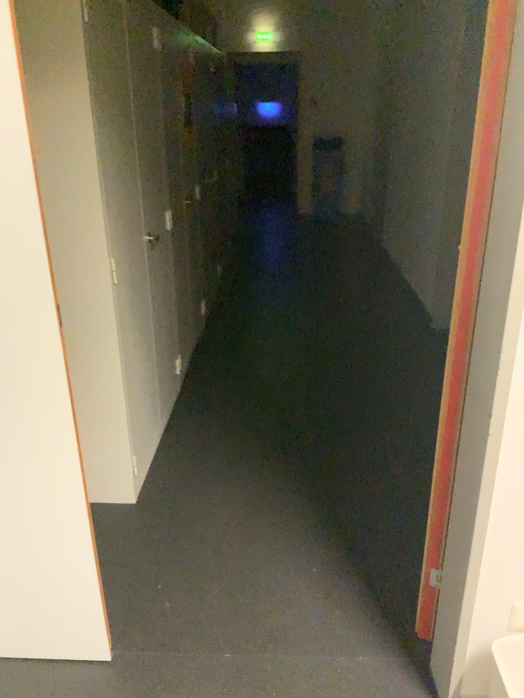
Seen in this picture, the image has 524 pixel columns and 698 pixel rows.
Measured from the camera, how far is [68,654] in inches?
65.0

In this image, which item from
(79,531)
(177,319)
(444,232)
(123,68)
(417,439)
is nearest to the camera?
(79,531)

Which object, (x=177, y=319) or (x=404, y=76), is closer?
(x=177, y=319)

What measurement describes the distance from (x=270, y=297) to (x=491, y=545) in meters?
3.66

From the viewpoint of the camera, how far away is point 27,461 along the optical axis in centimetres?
142

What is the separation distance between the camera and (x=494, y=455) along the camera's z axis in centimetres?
120

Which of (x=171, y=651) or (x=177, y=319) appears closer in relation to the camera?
(x=171, y=651)

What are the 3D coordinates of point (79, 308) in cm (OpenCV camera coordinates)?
(-63, -12, 203)

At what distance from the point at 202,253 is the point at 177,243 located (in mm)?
748

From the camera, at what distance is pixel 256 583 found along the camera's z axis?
6.32 feet

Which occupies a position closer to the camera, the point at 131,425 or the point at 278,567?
the point at 278,567

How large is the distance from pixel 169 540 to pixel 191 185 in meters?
2.30

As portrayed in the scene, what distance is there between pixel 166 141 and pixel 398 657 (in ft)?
8.34

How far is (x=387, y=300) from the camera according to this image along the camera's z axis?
465 cm

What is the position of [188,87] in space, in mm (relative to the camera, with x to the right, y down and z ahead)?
(-441, -1545, 3529)

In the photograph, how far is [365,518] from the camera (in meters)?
2.23

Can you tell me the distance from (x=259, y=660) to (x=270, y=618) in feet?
0.48

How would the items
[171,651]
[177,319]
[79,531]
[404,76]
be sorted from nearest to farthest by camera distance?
1. [79,531]
2. [171,651]
3. [177,319]
4. [404,76]

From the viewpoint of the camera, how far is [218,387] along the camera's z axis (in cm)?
329

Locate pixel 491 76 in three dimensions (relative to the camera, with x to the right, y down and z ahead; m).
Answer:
(0.45, -0.51, 1.12)

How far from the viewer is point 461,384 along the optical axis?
1327mm

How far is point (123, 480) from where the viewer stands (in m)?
2.32

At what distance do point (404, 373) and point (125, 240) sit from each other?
6.23 feet
